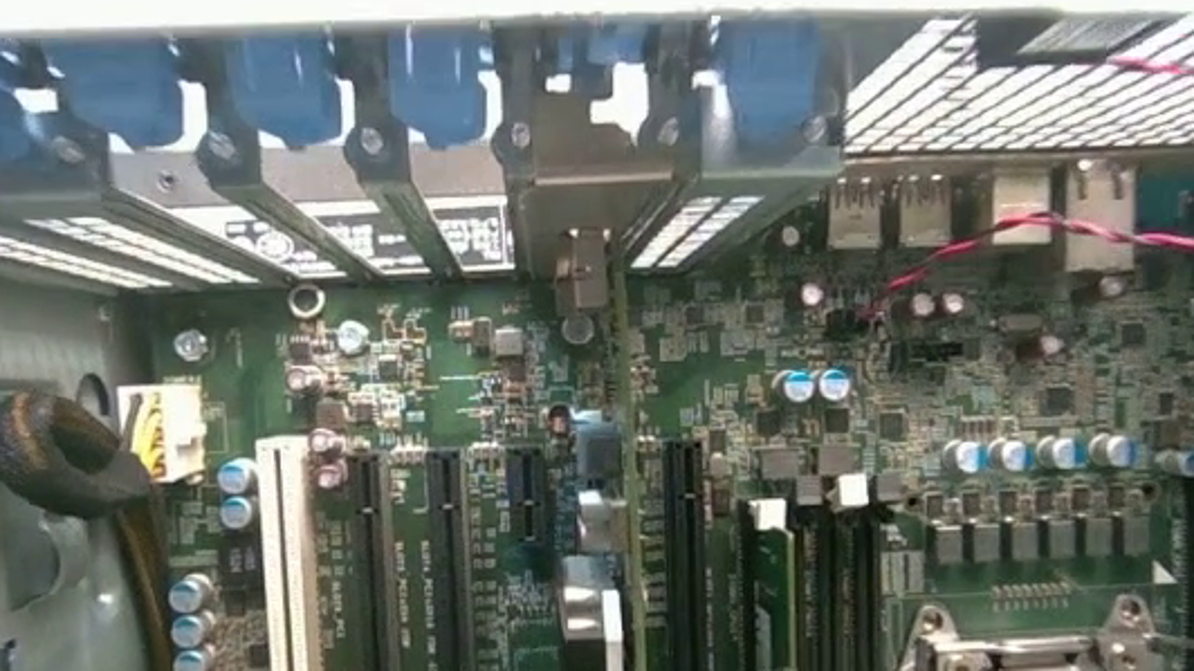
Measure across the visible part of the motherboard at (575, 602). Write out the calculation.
Actual size ≈ 27.2 cm
Opposite edges: (176, 670), (1183, 501)
Apparent size = sqrt((1183 - 176)^2 + (670 - 501)^2) = 1021 px
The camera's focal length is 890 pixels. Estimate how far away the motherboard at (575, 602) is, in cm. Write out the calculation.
Distance = focal length * actual size / apparent size = 890 * 27.2 / 1021 = 23.7 cm
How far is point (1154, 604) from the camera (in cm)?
24.1
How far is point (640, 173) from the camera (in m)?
0.123
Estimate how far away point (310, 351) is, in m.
0.228
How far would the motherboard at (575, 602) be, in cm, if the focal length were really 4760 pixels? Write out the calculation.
Distance = focal length * actual size / apparent size = 4760 * 27.2 / 1021 = 126.8 cm
